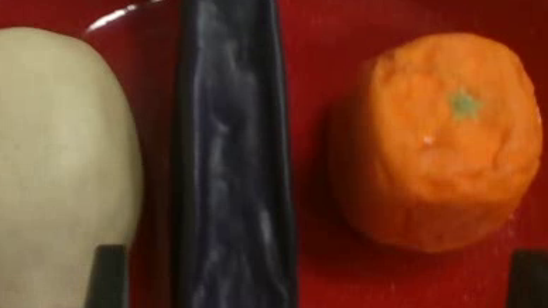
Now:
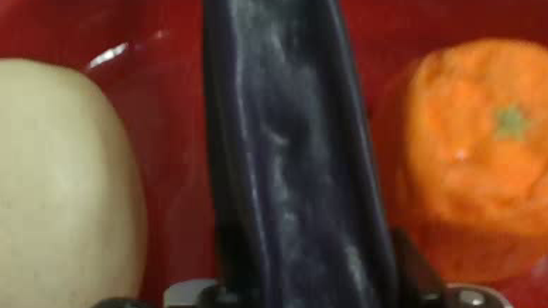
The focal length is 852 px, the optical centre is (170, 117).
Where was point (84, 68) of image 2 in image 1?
[84, 31]
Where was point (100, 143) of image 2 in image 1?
[95, 97]
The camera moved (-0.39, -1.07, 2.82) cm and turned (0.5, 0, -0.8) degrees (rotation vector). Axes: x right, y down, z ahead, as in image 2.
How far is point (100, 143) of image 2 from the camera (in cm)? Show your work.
In image 1: (95, 97)
Lens distortion: small
Without the rotation = (95, 97) rotated by (-0.5, 0, 0.8) degrees = (95, 103)
Parallax in y = 103 - 143 = -40 px
Pixels from centre = 103 - 117 = -14 px
Depth = (focal length * move down - pixels from centre * move ahead) / parallax = (852 * (-1.07) - (-14) * 2.82) / (-40) = (-911.64 - (-39.48)) / (-40) = -872.16 / (-40) = 21.8 cm
